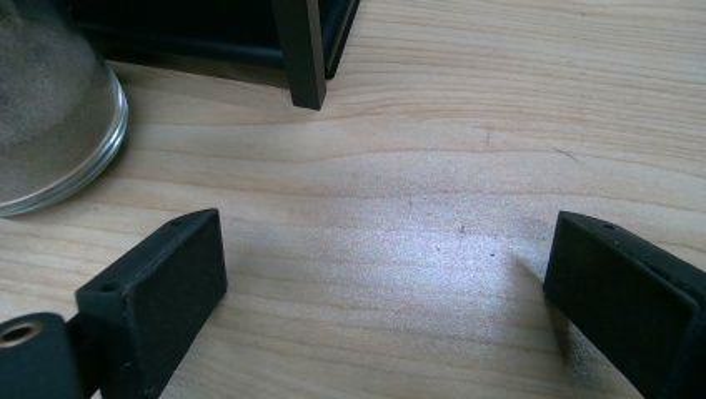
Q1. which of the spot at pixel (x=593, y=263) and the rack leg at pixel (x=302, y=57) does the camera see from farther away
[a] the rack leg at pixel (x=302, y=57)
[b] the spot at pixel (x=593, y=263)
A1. [a] the rack leg at pixel (x=302, y=57)

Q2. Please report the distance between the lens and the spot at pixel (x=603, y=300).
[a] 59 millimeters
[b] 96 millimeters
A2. [a] 59 millimeters

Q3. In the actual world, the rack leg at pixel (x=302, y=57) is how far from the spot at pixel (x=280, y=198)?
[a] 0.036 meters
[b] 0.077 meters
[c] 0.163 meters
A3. [a] 0.036 meters

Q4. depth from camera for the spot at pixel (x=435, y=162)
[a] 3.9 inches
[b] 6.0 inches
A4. [a] 3.9 inches

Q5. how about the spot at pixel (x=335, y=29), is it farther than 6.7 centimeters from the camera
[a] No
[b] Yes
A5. [b] Yes

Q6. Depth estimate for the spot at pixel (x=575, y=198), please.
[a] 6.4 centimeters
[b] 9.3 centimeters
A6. [b] 9.3 centimeters

